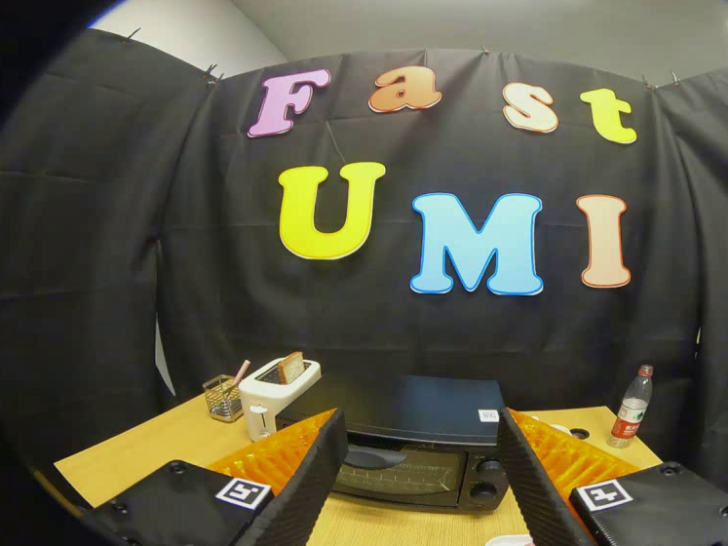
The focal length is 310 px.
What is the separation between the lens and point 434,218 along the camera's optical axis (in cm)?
78.8

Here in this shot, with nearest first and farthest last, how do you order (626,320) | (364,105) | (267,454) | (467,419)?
(267,454) → (467,419) → (626,320) → (364,105)

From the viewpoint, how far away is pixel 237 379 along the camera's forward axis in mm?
663

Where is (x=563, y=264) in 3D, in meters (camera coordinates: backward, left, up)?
(-0.699, -0.515, 0.029)

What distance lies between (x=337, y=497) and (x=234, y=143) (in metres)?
1.169

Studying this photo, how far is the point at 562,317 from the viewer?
69.4 centimetres

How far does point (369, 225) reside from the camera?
828mm

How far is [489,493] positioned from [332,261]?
71.1 cm

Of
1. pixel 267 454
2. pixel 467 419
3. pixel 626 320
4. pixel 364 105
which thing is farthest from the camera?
pixel 364 105

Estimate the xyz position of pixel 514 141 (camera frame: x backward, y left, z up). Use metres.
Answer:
(-0.745, -0.403, 0.439)

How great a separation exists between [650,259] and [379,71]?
1.109 meters

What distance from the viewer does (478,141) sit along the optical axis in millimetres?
770

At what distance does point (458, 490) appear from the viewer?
30.9 cm

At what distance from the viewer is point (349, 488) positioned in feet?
1.194

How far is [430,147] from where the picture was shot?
31.57 inches

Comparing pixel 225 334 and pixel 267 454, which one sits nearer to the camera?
pixel 267 454

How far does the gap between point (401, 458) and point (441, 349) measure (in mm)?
495

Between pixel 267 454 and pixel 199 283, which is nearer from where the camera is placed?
pixel 267 454

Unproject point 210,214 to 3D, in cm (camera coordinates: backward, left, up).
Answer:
(-95.5, 53.0, 22.6)

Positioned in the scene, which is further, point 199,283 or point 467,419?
point 199,283

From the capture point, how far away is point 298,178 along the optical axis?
34.89 inches

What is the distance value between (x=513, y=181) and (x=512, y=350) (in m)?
0.521

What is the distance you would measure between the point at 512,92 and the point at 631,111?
45.4cm
